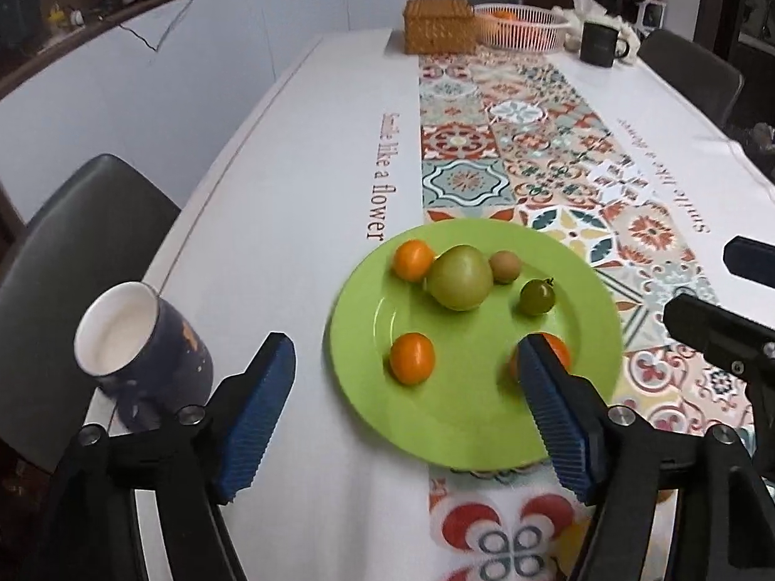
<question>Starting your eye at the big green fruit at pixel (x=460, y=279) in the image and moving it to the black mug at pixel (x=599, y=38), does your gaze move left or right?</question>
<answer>Right.</answer>
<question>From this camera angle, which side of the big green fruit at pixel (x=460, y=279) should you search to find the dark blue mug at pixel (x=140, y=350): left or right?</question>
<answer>Left.</answer>
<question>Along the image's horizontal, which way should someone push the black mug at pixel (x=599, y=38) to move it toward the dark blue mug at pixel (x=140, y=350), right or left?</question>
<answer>Left.</answer>
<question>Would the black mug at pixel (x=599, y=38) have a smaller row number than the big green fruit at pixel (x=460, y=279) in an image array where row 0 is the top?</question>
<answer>Yes.</answer>
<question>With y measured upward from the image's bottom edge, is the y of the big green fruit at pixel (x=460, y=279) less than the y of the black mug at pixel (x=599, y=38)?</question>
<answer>Yes.</answer>
